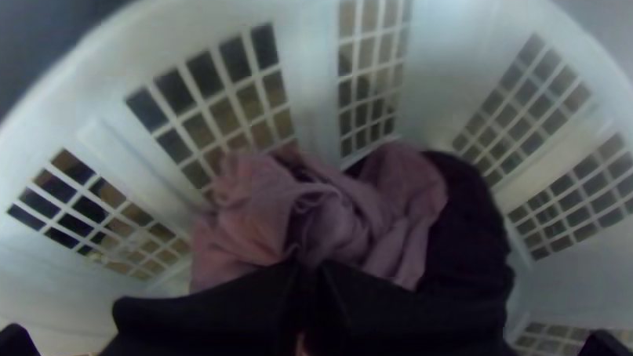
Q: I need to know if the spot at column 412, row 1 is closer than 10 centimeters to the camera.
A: no
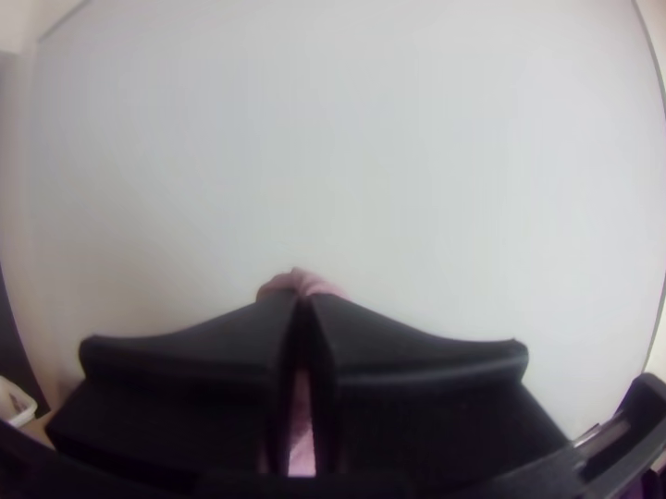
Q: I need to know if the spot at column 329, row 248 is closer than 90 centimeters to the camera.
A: yes
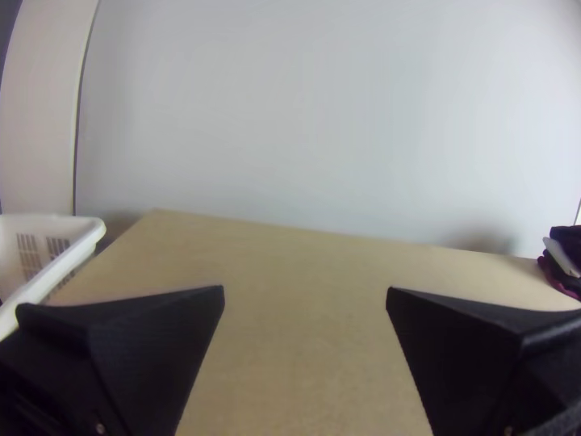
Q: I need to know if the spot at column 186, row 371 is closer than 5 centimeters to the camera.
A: no
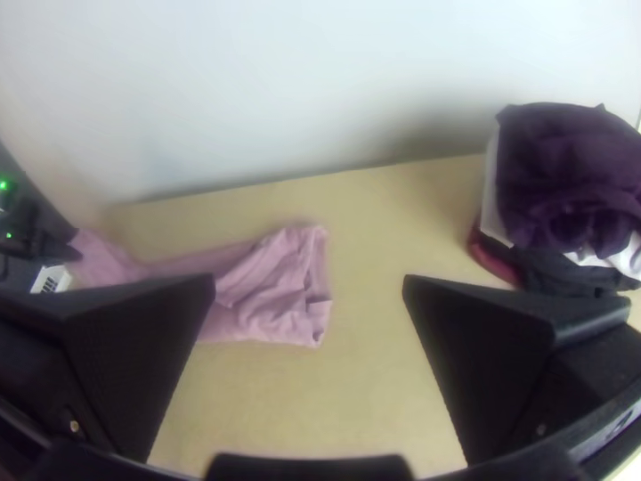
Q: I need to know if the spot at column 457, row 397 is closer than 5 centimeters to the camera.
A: no
